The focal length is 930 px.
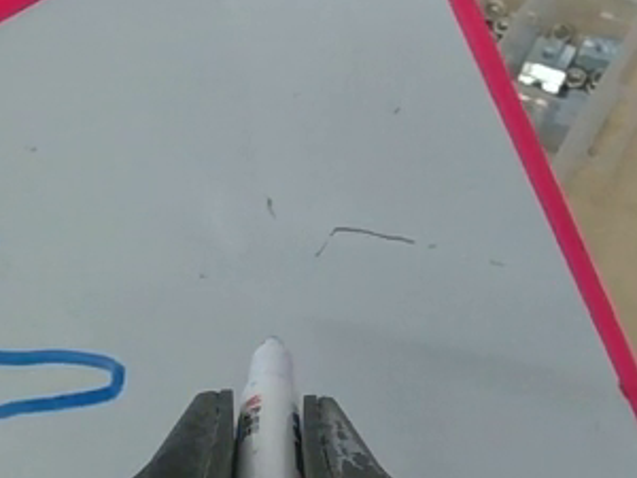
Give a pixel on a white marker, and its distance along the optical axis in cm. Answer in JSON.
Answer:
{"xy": [268, 398], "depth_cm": 13.6}

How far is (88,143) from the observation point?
20.1cm

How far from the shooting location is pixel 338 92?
20.6 cm

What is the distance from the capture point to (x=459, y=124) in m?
0.212

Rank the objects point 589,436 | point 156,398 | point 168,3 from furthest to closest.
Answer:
point 589,436, point 156,398, point 168,3

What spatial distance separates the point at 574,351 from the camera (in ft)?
0.757

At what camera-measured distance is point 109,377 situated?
214 millimetres

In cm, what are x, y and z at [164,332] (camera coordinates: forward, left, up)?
(21.3, 3.6, -2.2)

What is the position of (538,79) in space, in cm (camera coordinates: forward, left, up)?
(41.7, -9.7, 7.1)

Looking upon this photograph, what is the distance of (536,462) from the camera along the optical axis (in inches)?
9.30

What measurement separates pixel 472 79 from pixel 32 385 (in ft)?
0.404

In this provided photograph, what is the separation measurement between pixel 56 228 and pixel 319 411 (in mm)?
97

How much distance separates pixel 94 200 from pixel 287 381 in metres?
0.080

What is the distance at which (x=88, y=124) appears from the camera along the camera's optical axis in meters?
0.200

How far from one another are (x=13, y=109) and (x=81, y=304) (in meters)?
0.046

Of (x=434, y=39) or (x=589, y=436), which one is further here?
(x=589, y=436)

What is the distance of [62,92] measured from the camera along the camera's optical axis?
197 mm
